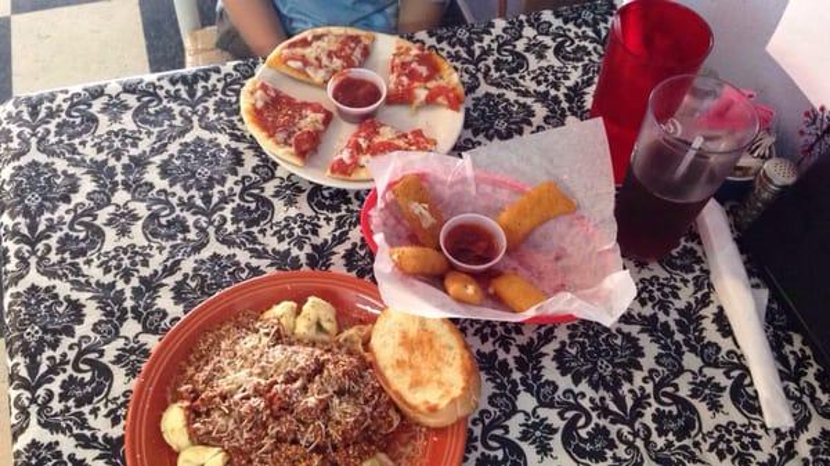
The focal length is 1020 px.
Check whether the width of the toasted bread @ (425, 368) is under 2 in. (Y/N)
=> N.
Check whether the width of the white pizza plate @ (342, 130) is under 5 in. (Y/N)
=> N.
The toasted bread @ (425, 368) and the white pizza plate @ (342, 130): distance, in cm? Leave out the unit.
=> 31.6
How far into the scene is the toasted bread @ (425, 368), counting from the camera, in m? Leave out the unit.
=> 0.873
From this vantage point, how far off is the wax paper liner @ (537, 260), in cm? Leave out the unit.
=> 95.6
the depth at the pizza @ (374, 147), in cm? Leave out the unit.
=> 104.1
